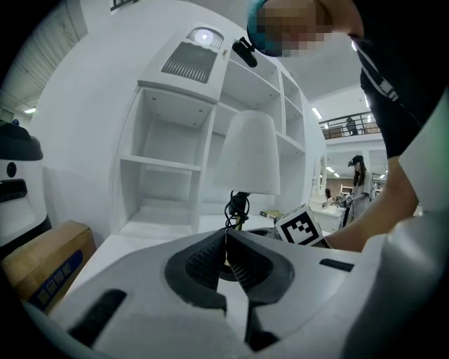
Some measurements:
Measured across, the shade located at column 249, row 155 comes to 111 millimetres.
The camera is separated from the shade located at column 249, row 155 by 176 millimetres.
